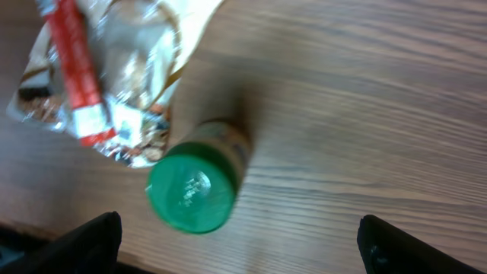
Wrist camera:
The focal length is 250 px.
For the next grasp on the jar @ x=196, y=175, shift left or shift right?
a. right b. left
b

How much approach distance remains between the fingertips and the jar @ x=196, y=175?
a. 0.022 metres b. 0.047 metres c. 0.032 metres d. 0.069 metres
d

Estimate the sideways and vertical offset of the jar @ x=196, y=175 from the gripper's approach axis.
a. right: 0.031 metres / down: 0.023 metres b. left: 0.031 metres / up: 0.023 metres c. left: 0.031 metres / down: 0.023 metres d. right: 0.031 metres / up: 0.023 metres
c

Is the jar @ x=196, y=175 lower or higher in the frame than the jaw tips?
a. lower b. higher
b

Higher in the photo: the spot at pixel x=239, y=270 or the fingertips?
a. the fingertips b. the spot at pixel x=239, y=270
a

